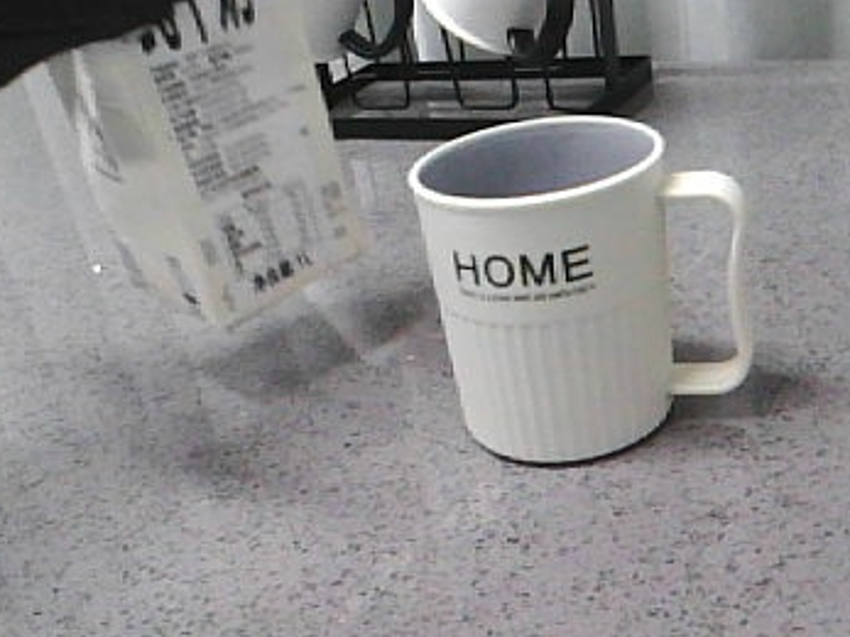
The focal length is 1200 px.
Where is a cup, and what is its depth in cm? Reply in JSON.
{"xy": [554, 285], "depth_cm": 34.8}
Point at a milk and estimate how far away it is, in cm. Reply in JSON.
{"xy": [209, 153], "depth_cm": 41.9}
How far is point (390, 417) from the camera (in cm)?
44.4
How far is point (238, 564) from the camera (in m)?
0.375
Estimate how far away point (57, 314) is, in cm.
59.6
